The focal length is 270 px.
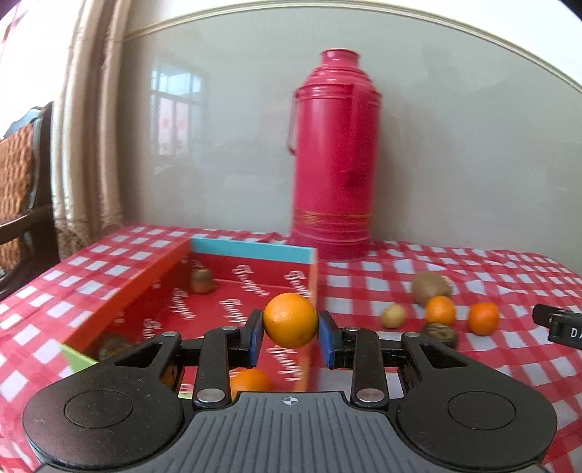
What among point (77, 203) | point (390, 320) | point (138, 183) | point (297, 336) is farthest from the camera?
point (138, 183)

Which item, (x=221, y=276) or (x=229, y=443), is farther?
(x=221, y=276)

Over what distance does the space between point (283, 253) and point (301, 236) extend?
12.5 cm

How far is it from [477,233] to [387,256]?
283mm

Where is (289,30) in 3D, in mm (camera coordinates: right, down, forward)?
(-4, -473, 440)

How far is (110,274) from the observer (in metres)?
0.34

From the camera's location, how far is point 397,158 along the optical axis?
1.662 feet

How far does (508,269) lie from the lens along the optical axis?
413 mm

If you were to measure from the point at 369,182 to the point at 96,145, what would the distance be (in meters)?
0.62

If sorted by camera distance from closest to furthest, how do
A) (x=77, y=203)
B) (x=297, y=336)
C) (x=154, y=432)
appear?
(x=154, y=432) → (x=297, y=336) → (x=77, y=203)

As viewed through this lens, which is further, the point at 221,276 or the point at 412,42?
the point at 412,42

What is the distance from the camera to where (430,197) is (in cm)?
52.1

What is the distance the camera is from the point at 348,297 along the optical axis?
1.091 feet

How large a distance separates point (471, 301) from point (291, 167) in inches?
16.45

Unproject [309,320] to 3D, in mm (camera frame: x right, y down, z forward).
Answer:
(9, 34, 133)

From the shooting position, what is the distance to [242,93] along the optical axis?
50.3 cm

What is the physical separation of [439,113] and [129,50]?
2.592 feet

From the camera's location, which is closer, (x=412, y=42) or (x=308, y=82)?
(x=308, y=82)

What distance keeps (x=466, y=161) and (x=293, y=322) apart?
568 mm

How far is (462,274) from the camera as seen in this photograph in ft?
1.25

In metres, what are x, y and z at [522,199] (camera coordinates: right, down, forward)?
(0.566, -0.127, 0.478)

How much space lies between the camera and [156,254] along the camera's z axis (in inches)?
16.61
